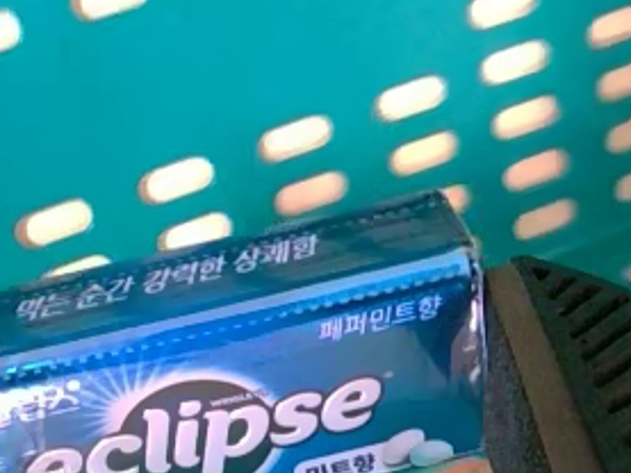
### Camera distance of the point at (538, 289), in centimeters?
Around 11.2 cm.

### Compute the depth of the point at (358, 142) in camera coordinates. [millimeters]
Around 233 mm.

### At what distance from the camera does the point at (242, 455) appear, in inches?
Around 4.7 in.

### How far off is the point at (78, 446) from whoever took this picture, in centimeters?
Around 11.4 cm.

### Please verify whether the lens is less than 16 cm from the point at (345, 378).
Yes.

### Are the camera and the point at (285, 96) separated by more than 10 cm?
Yes.

